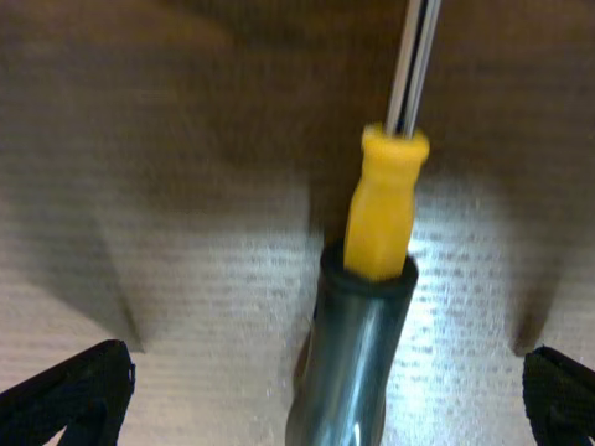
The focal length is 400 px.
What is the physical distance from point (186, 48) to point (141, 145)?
0.020 metres

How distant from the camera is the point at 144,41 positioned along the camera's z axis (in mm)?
66

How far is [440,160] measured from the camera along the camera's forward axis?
0.072m

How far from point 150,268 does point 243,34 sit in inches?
2.12

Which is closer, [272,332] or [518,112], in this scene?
[518,112]

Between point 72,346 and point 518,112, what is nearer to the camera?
point 518,112

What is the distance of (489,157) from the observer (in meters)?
0.071

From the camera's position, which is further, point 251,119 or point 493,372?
point 493,372

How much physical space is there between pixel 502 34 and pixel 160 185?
6.6cm

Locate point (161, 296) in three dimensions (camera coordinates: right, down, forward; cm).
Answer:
(-3.1, 1.7, 9.6)

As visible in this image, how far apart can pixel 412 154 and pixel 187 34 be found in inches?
1.58

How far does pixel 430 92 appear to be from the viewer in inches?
2.61

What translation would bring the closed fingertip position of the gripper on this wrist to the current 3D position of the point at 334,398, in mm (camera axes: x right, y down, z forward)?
(1, 3, -10)

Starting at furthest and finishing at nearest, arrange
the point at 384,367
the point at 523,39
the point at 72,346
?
the point at 72,346 → the point at 384,367 → the point at 523,39

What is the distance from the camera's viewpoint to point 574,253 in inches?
3.17

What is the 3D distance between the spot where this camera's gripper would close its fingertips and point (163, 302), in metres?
0.041

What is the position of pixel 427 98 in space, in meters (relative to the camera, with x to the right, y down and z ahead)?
(0.022, -0.021, 0.067)

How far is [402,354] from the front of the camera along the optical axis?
9.9 centimetres

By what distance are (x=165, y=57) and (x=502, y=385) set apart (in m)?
0.110

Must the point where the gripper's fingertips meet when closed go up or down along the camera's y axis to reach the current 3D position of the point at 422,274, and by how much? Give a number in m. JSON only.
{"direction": "up", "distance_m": 0.023}

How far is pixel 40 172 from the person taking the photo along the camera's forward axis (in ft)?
0.266

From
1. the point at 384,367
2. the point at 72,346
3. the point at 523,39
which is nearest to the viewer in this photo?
the point at 523,39

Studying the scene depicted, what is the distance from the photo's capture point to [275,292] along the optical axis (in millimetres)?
92

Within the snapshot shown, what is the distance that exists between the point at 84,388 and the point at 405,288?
6.5 centimetres

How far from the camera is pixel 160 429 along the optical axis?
0.409 feet

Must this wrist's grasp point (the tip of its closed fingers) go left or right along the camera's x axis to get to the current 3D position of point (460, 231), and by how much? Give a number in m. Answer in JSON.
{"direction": "right", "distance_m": 0.027}

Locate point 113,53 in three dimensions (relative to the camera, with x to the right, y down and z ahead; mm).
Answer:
(-30, -28, 68)
